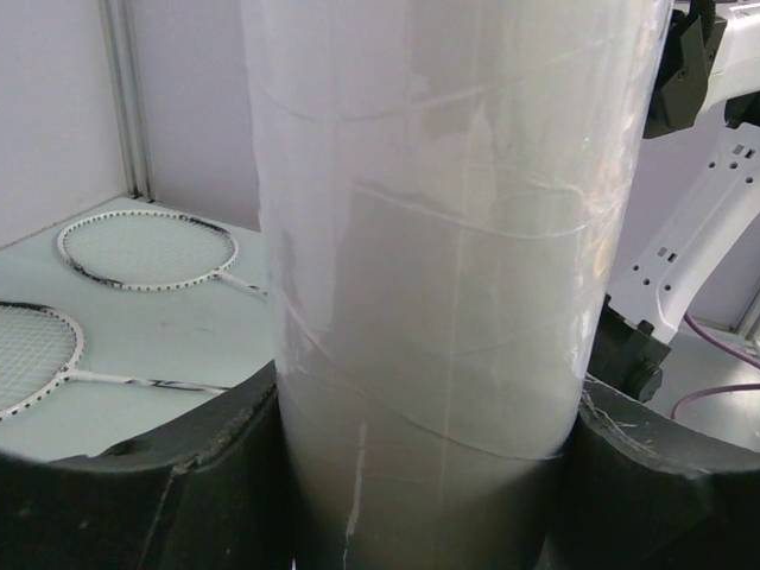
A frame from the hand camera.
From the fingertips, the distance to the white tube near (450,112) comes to 10.2 centimetres.
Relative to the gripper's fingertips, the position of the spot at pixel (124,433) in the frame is lower.
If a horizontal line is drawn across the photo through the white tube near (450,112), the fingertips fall below it.
